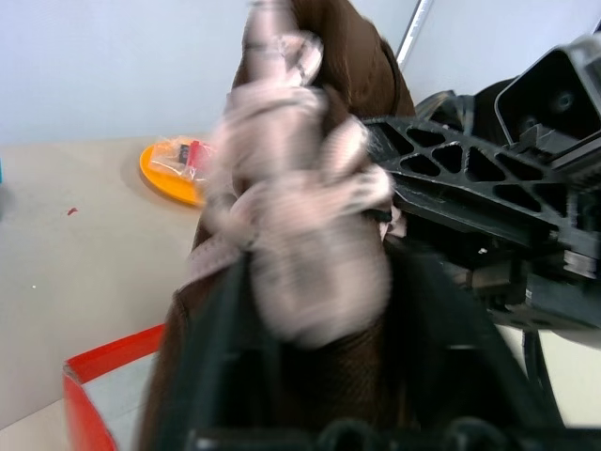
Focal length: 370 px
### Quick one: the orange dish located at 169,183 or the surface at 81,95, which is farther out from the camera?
the surface at 81,95

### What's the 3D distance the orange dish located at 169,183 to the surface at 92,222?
around 11.2 cm

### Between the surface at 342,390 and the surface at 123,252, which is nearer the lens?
the surface at 342,390

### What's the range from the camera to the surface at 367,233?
around 7.5 cm

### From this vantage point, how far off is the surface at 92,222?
around 41.0 cm

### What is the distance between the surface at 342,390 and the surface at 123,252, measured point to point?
around 36.7 cm

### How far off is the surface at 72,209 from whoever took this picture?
around 41.7 cm

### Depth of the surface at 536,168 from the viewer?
around 10.5 cm

